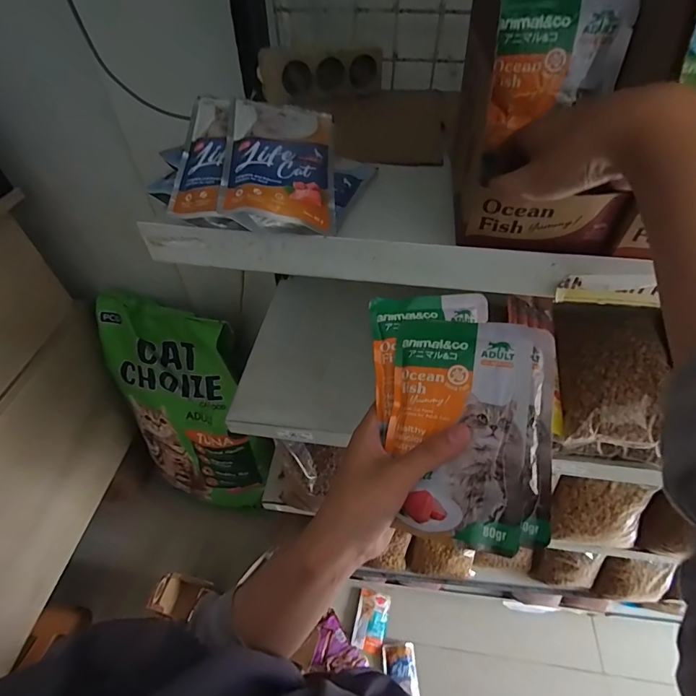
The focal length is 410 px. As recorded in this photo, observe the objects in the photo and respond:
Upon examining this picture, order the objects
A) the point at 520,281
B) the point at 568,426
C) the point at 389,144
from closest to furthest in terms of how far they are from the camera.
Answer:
the point at 520,281 → the point at 568,426 → the point at 389,144

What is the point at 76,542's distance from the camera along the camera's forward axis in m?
1.100

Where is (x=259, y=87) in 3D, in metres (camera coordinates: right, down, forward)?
(-0.115, -0.339, 0.529)

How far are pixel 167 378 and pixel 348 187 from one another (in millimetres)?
856

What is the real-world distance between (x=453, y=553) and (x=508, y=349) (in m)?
0.785

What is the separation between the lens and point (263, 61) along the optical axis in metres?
0.498

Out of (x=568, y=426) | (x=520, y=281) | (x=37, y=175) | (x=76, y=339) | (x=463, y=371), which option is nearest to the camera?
(x=463, y=371)

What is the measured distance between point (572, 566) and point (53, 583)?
48.80 inches

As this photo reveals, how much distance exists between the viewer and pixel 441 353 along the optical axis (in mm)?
287

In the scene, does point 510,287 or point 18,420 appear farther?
point 18,420

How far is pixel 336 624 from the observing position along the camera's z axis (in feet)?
3.927

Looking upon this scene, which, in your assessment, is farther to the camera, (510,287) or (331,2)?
(331,2)

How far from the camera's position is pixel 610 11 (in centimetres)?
26.7

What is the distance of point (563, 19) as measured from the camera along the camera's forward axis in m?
0.273

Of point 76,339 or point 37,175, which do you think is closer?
point 37,175

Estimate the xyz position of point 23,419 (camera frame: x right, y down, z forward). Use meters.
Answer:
(-0.723, 0.160, 0.907)

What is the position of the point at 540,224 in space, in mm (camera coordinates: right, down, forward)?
(132, -85, 280)

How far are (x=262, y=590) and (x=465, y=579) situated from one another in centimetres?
84.8

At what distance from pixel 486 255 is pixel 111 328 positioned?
3.430 ft

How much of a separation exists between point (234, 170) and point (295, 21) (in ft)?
1.513

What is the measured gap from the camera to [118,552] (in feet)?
4.473

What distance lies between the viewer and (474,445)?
0.869 ft

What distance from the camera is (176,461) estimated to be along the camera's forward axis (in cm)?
120.4
